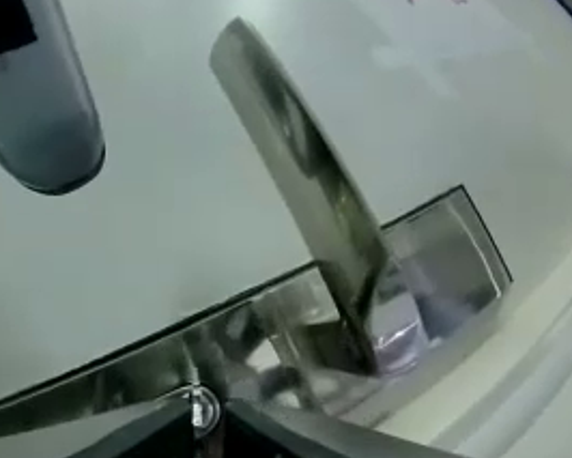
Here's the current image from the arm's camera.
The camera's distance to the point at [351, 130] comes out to 199 mm.
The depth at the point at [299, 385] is 131 mm.
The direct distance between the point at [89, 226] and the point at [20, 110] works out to 99 mm.
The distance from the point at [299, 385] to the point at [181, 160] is 124 mm.
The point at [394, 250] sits 174 mm from the camera.
